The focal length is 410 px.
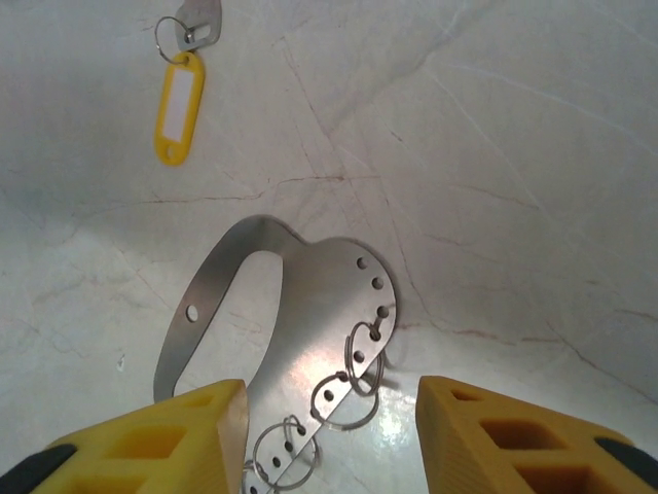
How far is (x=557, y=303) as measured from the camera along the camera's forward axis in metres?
0.11

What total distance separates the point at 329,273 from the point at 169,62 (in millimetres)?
120

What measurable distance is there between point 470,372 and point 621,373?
1.48 inches

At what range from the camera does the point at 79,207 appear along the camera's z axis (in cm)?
22.4

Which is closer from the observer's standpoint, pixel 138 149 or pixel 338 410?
pixel 338 410

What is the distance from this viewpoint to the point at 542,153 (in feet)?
0.35

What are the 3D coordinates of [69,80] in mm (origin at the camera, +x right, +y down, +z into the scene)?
(-142, -93, 222)

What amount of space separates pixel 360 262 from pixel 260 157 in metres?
0.06

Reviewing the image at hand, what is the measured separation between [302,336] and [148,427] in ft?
0.28

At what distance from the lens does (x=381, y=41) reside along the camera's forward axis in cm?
12.9

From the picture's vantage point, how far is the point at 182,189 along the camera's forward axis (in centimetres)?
18.1

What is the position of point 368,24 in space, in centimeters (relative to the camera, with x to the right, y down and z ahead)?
(1.4, -7.3, 13.1)

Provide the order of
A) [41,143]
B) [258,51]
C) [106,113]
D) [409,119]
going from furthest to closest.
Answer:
[41,143]
[106,113]
[258,51]
[409,119]

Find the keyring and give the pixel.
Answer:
(376, 331)

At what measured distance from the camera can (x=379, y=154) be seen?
5.19 inches

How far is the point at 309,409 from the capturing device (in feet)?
0.50

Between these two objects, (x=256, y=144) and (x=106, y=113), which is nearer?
(x=256, y=144)

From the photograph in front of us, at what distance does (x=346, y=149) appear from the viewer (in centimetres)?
13.8
